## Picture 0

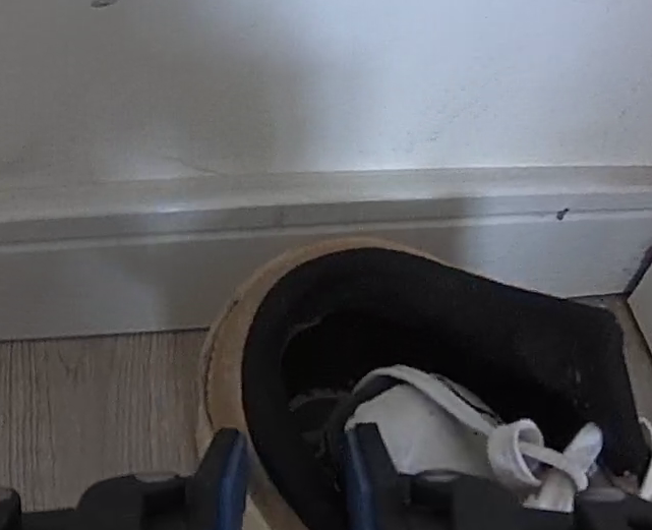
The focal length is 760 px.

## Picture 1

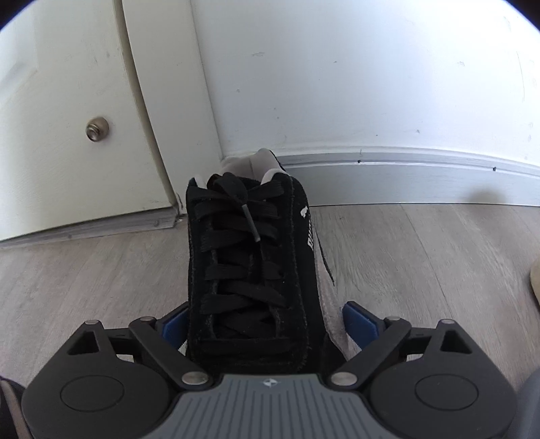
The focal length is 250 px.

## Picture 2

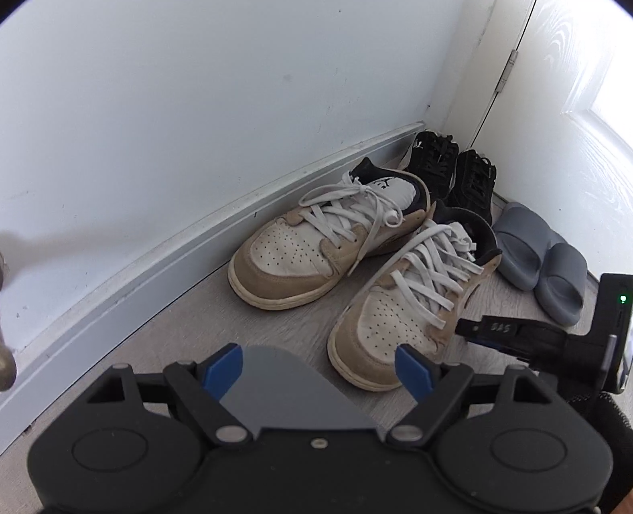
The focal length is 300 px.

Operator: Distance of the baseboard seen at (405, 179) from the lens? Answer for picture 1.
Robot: It's roughly 213 mm from the lens.
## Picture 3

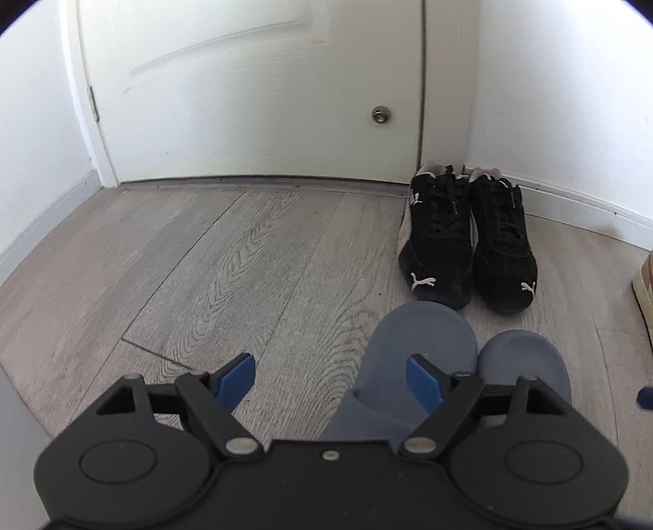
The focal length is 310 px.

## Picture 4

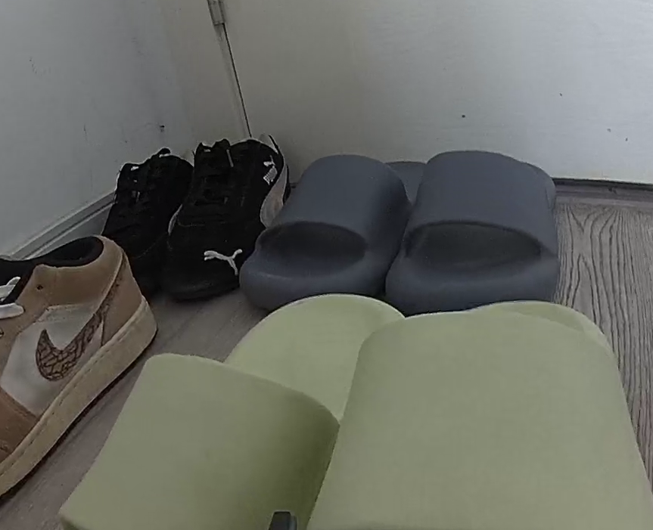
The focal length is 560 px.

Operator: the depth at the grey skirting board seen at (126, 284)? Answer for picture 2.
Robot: Depth: 184 mm.
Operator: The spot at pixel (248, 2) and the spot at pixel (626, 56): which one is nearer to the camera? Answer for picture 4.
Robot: The spot at pixel (626, 56) sits closer.
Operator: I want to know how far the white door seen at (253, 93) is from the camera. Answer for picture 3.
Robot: Roughly 429 mm from the viewpoint.
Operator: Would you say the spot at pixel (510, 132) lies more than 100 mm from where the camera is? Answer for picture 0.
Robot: yes
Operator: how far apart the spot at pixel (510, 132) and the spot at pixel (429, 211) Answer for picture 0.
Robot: Approximately 40 mm.
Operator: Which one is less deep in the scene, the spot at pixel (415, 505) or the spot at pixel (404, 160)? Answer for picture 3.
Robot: the spot at pixel (415, 505)
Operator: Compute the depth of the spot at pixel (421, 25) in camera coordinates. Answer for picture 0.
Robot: It's about 224 mm away.
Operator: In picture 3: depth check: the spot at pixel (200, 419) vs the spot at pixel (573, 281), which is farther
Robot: The spot at pixel (573, 281) sits farther back.
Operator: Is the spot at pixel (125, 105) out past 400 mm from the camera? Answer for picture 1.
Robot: no
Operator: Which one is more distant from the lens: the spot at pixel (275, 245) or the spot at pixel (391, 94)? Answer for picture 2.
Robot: The spot at pixel (391, 94), by depth.
